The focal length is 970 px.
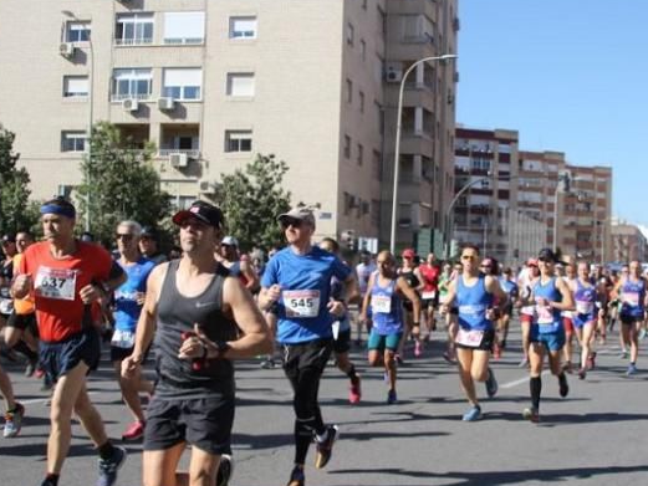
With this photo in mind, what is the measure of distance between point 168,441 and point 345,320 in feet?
16.8

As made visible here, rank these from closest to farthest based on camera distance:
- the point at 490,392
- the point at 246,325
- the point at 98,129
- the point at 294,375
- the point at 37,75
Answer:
the point at 246,325 → the point at 294,375 → the point at 490,392 → the point at 98,129 → the point at 37,75

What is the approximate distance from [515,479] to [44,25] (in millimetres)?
47564

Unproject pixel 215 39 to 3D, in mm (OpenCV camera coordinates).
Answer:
(-5251, -9961, 48111)

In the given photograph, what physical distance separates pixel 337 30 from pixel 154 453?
44044 millimetres

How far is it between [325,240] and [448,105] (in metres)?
56.4

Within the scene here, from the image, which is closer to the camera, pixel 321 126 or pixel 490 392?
pixel 490 392

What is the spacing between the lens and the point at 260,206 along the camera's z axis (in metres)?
41.0

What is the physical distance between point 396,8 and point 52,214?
5239 cm

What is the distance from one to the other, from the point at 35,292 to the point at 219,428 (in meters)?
2.46

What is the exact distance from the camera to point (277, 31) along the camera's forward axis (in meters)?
47.5

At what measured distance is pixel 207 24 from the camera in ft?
158

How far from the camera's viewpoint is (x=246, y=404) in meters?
11.4

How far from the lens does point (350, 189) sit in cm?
4987

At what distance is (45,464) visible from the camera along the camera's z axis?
7.55 meters

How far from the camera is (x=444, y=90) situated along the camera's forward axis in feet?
210

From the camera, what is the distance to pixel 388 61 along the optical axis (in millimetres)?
56919

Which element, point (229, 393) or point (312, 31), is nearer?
point (229, 393)

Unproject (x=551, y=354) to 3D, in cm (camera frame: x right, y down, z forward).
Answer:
(294, 145, 1239)

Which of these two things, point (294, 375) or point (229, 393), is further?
point (294, 375)

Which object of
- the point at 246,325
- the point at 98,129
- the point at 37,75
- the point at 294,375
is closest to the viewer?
the point at 246,325

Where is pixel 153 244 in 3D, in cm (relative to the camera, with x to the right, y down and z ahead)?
(-182, 2, 1056)

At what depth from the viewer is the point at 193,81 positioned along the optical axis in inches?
1908
